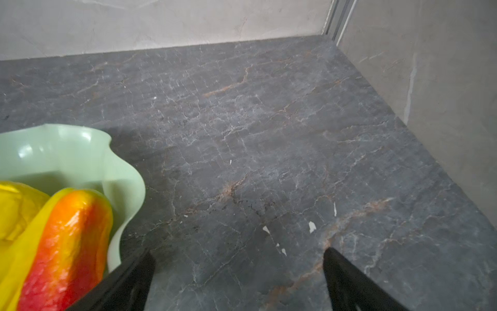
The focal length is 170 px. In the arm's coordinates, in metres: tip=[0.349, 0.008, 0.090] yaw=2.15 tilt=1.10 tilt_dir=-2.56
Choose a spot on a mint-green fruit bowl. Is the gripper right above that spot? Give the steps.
Mint-green fruit bowl: at (52, 157)
Going straight down, the gripper lands at: (240, 269)
Offset right in the image ≈ -0.190 m
Offset up in the image ≈ 0.089 m
Image right, in the arm's axes = (cos(yaw), sin(yaw)) = (cos(2.15), sin(2.15)) = (-0.547, 0.837)
Image up, in the arm's axes = (-sin(yaw), cos(yaw)) = (-0.837, -0.547)
Move = offset right * image right + offset up * image up = -0.190 * (-0.547, 0.837) + 0.089 * (-0.837, -0.547) = (0.029, -0.208) m
Goal = tip + move = (0.349, 0.008) + (0.029, -0.208) = (0.378, -0.200) m
Distance to move = sqrt(0.029^2 + (-0.208)^2) = 0.210 m
Lined up (within 0.02 m)? 0.210 >= 0.02, so no
